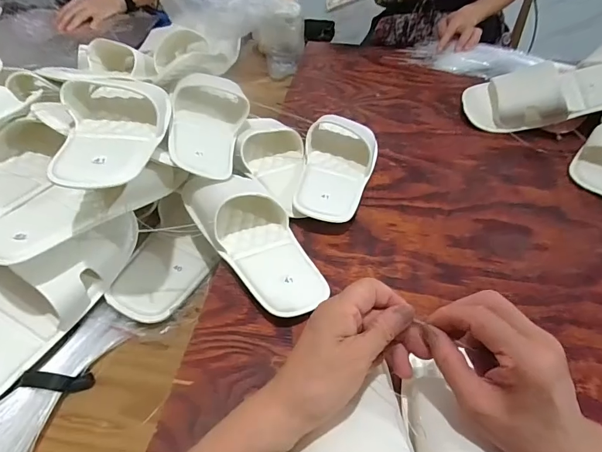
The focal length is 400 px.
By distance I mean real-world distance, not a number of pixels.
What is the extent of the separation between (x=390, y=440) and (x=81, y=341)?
328 millimetres

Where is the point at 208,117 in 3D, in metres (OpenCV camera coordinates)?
(-0.124, -0.145, 0.530)

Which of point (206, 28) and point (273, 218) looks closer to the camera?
point (273, 218)

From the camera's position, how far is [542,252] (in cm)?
45.4

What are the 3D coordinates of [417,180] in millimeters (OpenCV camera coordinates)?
(161, -63, 549)

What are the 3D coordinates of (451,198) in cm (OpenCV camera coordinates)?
(20.0, -3.6, 52.4)

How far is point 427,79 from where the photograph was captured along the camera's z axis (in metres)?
0.772

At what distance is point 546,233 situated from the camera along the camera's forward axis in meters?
0.482

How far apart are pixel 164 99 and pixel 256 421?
0.394 meters

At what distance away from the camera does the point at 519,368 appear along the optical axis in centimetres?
23.4

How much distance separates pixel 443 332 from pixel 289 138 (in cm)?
39.8

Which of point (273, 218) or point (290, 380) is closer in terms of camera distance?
point (290, 380)

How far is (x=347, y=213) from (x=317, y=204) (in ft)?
0.124

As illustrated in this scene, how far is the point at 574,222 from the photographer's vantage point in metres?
0.489

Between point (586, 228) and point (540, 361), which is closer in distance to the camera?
point (540, 361)

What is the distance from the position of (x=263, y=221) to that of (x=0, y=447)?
0.319 metres

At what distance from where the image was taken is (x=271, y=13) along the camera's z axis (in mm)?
789

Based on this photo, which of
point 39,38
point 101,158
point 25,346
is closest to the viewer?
point 101,158

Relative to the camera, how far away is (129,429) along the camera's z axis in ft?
1.241

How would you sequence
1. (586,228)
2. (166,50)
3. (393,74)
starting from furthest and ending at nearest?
(393,74) > (166,50) > (586,228)

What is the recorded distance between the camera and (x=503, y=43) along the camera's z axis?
1.043 meters

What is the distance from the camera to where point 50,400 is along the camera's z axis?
376 mm

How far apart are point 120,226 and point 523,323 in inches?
16.14
